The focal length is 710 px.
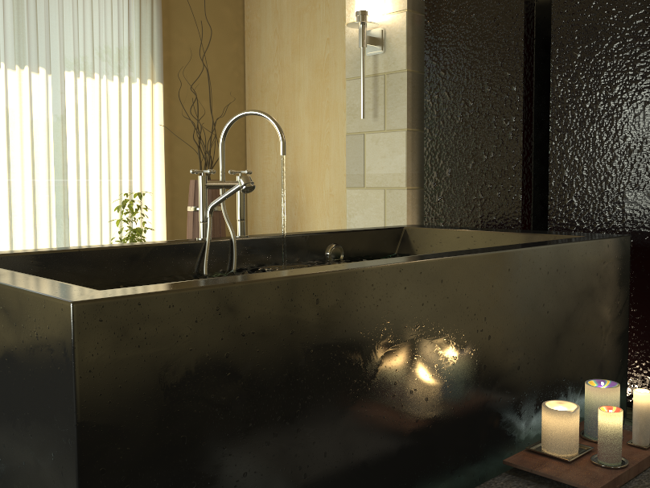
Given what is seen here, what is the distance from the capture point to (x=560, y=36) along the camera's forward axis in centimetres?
309

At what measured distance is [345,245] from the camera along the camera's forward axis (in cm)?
298

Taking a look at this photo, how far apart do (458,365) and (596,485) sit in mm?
458

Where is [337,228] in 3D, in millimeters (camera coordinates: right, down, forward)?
(83, -102, 4658)

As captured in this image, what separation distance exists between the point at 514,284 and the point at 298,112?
9.96 feet

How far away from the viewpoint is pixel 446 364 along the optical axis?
6.24ft

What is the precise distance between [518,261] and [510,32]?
1578 millimetres

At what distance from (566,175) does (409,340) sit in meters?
1.66

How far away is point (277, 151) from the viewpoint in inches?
199

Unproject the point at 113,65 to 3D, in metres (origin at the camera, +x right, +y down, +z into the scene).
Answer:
(-1.33, -1.12, 4.54)

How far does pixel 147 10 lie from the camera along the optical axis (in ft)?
15.4

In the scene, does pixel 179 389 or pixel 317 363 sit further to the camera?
pixel 317 363

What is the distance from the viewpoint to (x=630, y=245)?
263cm

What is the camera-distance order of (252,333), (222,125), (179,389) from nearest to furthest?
1. (179,389)
2. (252,333)
3. (222,125)

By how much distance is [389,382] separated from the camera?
175 cm

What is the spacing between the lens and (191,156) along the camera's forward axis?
502cm

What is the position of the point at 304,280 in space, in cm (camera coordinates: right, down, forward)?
(-4, 8, 154)

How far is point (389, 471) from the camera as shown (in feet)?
5.79

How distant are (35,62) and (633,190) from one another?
3350 mm

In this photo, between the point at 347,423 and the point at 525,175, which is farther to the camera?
the point at 525,175

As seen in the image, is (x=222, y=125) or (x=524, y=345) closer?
(x=524, y=345)

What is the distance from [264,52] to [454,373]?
3.70 meters

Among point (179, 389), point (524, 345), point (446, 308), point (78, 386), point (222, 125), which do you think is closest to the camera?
point (78, 386)
